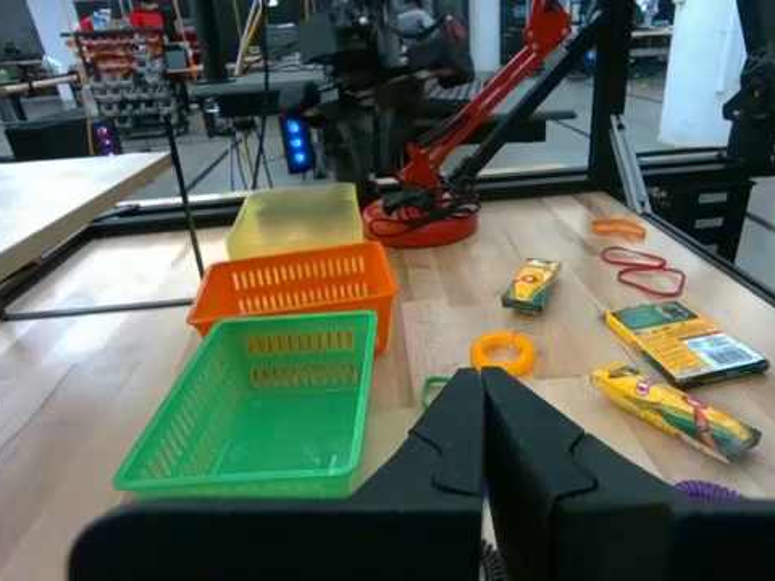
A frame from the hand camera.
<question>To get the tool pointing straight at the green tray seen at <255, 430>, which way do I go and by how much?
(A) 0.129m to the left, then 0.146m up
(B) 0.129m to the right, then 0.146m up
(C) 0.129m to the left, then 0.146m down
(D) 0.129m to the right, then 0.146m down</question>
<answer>C</answer>
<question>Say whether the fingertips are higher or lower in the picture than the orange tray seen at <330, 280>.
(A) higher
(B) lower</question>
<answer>B</answer>
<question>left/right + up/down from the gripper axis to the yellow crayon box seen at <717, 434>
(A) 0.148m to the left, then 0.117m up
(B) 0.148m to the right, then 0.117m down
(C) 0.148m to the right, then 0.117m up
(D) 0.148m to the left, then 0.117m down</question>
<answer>B</answer>
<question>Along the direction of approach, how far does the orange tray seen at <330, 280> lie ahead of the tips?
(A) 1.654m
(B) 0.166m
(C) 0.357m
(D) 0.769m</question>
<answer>C</answer>
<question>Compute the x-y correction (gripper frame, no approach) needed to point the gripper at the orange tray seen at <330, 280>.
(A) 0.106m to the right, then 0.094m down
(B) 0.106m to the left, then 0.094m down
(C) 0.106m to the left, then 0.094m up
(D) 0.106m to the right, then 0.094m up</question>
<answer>B</answer>
